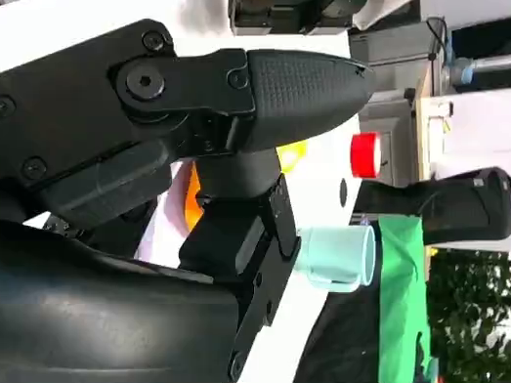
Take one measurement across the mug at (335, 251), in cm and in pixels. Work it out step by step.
True size ≈ 8.3 cm
Edge pixels: (335, 228), (335, 292)
Size in the image = 292 - 228 = 64 px
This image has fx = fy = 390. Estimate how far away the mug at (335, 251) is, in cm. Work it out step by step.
Depth = focal length · true size / size in the image = 390 · 8.3 / 64 = 50.6 cm
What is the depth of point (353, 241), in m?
0.482
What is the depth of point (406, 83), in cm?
175.5
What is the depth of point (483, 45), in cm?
229.2
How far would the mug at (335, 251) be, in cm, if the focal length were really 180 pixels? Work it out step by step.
Depth = focal length · true size / size in the image = 180 · 8.3 / 64 = 23.3 cm
